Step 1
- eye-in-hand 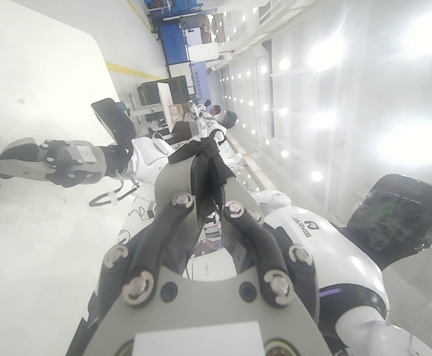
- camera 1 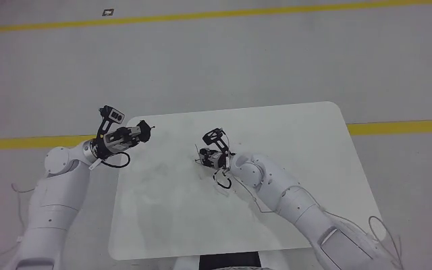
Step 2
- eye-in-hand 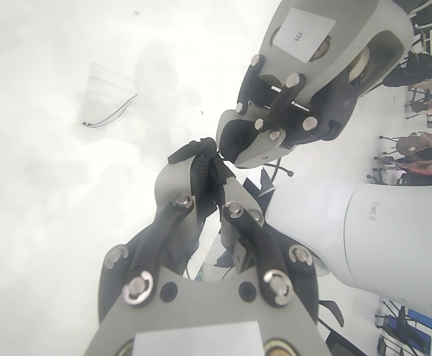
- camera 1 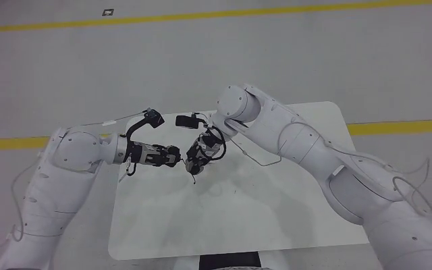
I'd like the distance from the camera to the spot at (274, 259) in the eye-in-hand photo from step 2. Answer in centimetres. 7
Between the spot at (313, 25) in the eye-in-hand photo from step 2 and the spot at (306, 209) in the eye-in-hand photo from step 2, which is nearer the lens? spot at (313, 25) in the eye-in-hand photo from step 2
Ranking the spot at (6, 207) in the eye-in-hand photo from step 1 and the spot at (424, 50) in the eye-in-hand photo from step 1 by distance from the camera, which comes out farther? spot at (424, 50) in the eye-in-hand photo from step 1
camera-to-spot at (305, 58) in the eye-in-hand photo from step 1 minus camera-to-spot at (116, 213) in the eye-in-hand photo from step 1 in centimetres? 401
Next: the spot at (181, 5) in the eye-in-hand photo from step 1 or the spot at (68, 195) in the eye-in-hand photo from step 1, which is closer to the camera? spot at (68, 195) in the eye-in-hand photo from step 1
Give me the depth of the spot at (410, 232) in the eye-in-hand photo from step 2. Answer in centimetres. 31
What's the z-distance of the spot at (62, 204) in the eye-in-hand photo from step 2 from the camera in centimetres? 28
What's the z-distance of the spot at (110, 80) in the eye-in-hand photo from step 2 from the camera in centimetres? 29
